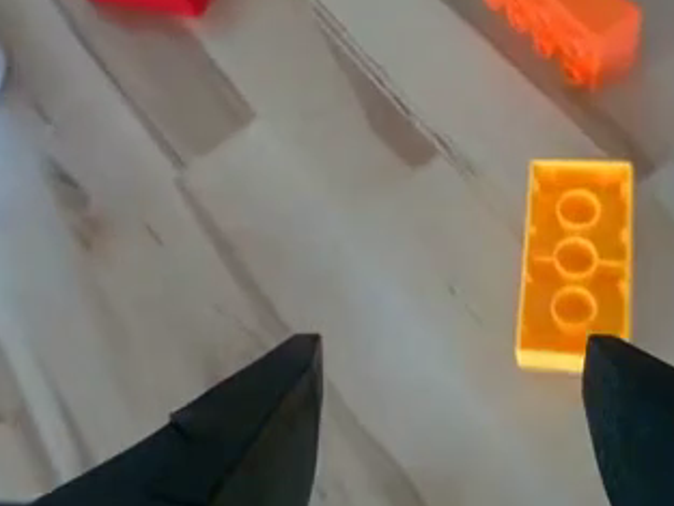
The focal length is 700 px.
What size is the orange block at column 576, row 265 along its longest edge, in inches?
2.6 inches
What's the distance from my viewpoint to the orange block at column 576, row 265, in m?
0.213 metres
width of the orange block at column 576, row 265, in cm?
3.1 centimetres
